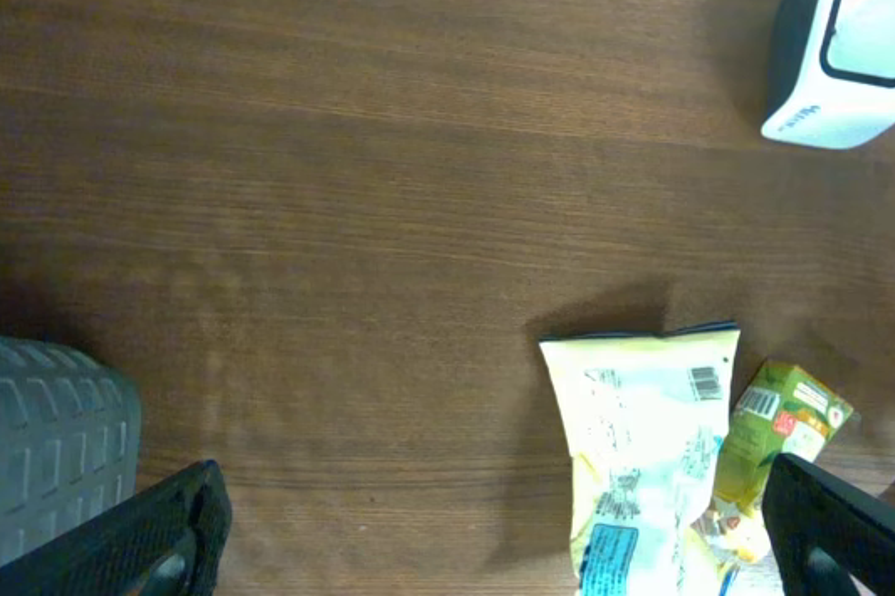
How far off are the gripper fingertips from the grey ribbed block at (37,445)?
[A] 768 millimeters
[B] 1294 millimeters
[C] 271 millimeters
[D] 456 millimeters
[C]
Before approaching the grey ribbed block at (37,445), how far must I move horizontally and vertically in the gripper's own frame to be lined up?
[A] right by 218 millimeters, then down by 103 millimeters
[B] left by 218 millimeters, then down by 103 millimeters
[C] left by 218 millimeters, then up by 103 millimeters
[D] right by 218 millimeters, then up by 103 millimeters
[B]
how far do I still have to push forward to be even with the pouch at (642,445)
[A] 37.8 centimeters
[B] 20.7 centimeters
[B]
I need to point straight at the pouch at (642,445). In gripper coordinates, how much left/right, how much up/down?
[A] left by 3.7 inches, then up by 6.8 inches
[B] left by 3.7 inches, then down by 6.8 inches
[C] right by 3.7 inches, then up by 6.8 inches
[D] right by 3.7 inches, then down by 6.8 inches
[D]
